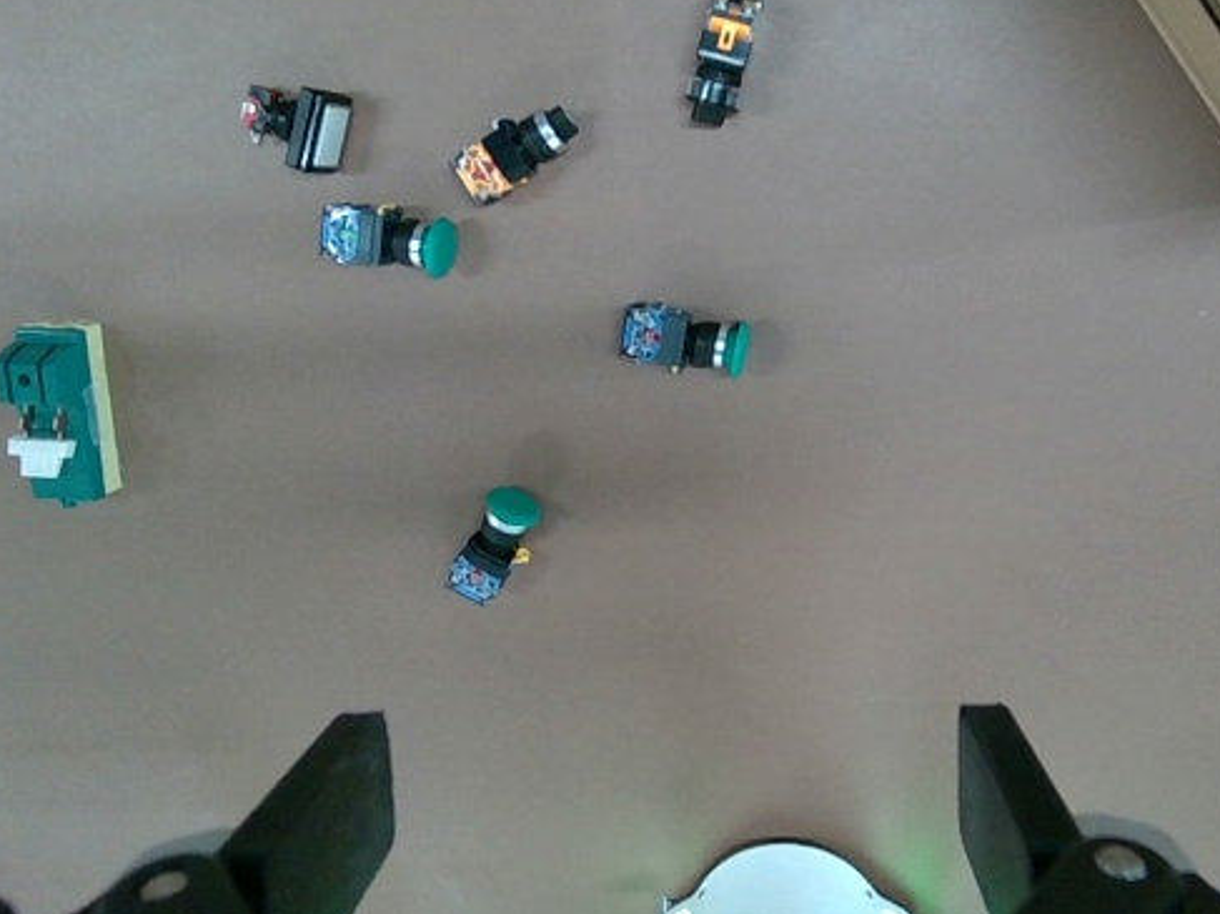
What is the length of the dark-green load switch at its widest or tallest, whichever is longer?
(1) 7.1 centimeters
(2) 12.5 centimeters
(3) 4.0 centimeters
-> (2) 12.5 centimeters
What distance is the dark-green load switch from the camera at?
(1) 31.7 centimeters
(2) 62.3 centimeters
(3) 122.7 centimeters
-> (2) 62.3 centimeters
